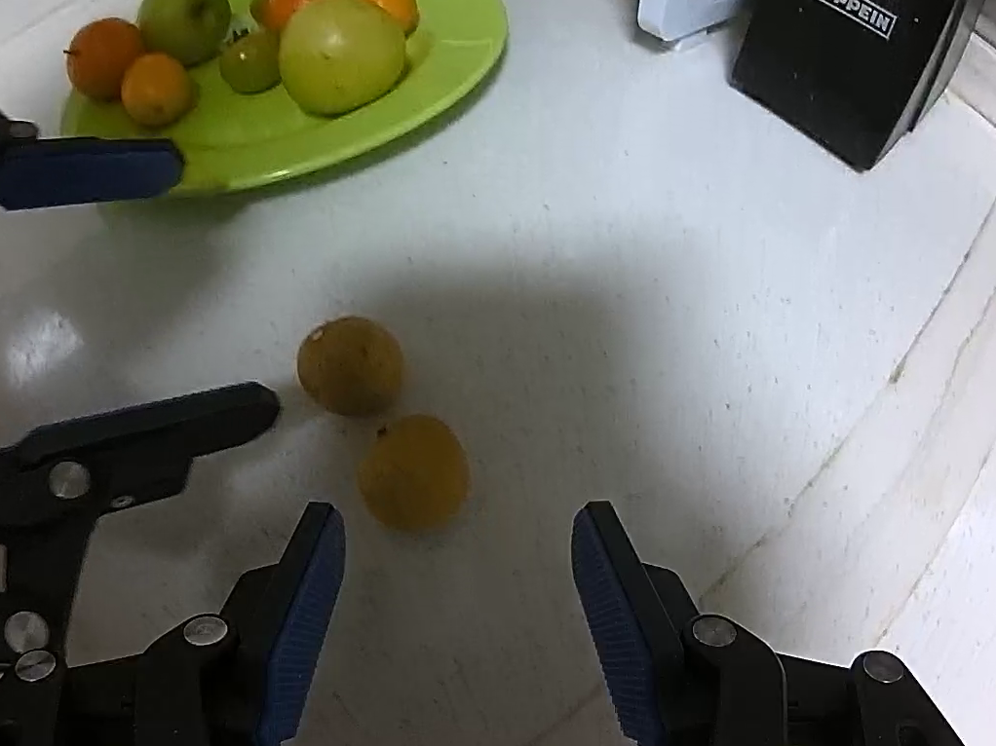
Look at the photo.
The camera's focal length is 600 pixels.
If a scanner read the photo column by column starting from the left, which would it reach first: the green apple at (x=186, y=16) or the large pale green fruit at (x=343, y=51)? The green apple
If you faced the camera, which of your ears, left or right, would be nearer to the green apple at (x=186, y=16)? Right
